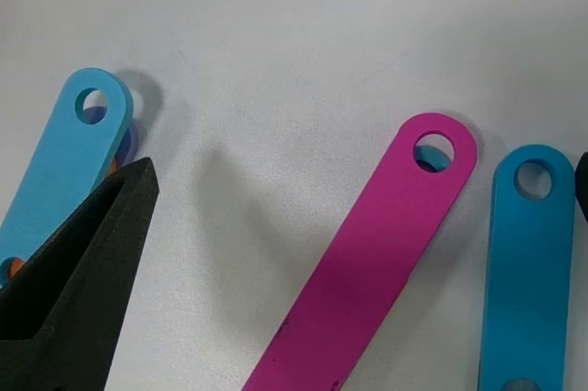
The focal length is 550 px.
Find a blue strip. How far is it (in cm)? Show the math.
Pixel: (524, 290)
Edge pixels: (483, 312), (568, 318)
Size in the image = √((568 − 483)² + (318 − 312)²) = 85 px
Physical size ≈ 1.9 cm
Depth = focal length × physical size / size in the image = 550 × 1.9 / 85 = 12.3 cm
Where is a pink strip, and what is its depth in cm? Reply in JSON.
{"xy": [337, 300], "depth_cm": 12.8}
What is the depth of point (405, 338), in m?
0.136
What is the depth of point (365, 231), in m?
0.128
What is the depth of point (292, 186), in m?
0.144
